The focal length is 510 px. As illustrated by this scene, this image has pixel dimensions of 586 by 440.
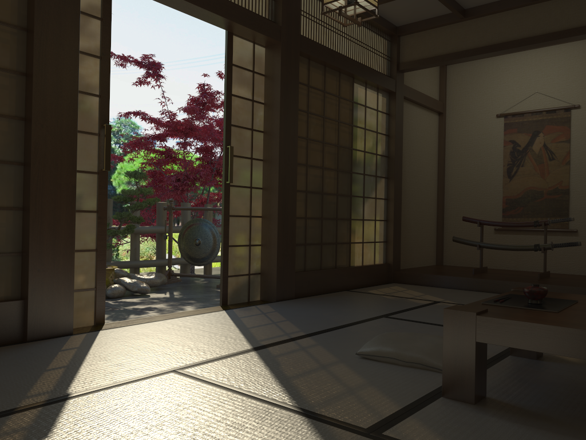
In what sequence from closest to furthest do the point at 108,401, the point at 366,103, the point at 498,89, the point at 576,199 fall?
1. the point at 108,401
2. the point at 366,103
3. the point at 576,199
4. the point at 498,89

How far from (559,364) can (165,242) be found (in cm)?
527

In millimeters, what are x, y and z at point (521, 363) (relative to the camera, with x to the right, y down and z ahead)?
(1136, 713, 2523)

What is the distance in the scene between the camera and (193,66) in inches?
424

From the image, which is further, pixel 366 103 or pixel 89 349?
pixel 366 103

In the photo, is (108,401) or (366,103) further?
(366,103)

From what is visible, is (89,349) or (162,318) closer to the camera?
(89,349)

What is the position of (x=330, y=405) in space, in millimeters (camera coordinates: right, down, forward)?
(139, 690, 1885)

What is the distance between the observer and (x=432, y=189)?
689cm

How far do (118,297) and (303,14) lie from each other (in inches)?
129

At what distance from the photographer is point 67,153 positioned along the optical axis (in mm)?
2930

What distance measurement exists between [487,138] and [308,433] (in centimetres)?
589

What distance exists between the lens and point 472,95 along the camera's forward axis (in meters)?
6.80

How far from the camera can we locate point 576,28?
477cm

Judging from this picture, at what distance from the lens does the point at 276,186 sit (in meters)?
4.37

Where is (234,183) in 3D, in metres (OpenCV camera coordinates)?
(-0.49, -0.31, 4.23)

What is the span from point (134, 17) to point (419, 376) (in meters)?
9.91

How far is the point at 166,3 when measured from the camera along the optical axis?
3.62 m

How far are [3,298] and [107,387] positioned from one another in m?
1.13

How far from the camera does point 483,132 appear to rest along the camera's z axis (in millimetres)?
6696

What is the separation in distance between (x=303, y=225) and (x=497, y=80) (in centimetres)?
366

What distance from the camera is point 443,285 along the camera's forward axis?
5.54 metres

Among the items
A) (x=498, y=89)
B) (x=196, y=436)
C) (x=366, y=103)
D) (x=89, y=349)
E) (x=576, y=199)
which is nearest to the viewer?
(x=196, y=436)
